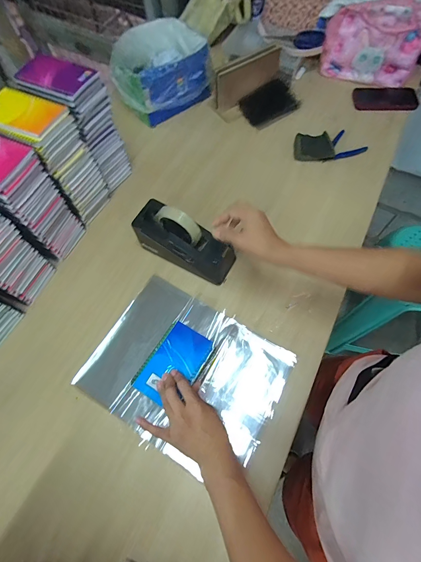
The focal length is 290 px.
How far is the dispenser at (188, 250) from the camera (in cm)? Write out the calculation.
Edge pixels: (135, 216), (233, 266)
Actual size ≈ 21.7 cm
Size in the image = sqrt((233 - 135)^2 + (266 - 216)^2) = 110 px
Distance = focal length * actual size / size in the image = 290 * 21.7 / 110 = 57.2 cm
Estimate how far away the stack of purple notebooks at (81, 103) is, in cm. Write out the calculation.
Edge pixels: (30, 60), (129, 175)
Actual size ≈ 33.1 cm
Size in the image = sqrt((129 - 30)^2 + (175 - 60)^2) = 152 px
Distance = focal length * actual size / size in the image = 290 * 33.1 / 152 = 63.2 cm
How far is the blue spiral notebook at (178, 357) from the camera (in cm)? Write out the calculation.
Edge pixels: (198, 333), (150, 400)
Actual size ≈ 14.0 cm
Size in the image = sqrt((198 - 150)^2 + (400 - 333)^2) = 82 px
Distance = focal length * actual size / size in the image = 290 * 14.0 / 82 = 49.5 cm
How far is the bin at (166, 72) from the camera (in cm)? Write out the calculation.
Edge pixels: (117, 90), (208, 44)
Actual size ≈ 28.7 cm
Size in the image = sqrt((208 - 117)^2 + (90 - 44)^2) = 102 px
Distance = focal length * actual size / size in the image = 290 * 28.7 / 102 = 81.6 cm
